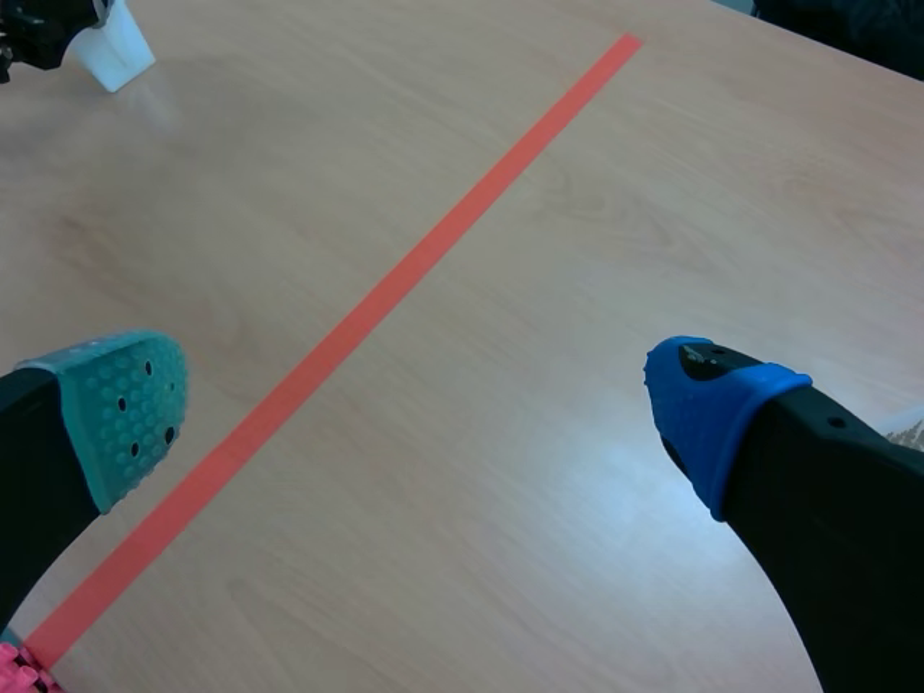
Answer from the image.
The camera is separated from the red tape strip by 28 cm.
